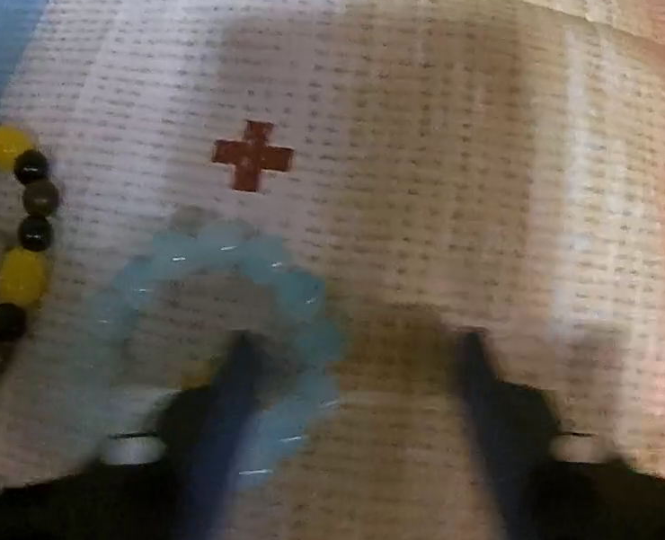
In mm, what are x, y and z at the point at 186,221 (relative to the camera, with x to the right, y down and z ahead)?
(-35, -11, 129)

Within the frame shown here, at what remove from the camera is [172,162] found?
5.21 inches

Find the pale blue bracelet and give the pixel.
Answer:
[225,330]

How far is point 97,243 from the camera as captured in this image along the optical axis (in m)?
0.128

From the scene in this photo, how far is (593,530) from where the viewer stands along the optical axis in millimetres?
66

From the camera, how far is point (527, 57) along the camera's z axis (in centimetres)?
13.5

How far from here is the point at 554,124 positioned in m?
0.131

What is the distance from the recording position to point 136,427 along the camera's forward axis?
0.117 m

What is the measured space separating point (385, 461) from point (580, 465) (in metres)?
0.047

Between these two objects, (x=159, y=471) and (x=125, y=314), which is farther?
(x=125, y=314)

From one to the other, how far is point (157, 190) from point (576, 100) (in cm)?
11.1

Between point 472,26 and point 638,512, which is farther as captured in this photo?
point 472,26

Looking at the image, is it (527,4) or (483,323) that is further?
(527,4)

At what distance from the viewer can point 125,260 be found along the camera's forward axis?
4.98 inches

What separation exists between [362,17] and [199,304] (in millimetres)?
87

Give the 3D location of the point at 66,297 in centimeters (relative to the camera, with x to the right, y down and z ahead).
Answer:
(-6.5, 0.8, 12.5)

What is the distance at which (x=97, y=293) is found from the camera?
125 millimetres
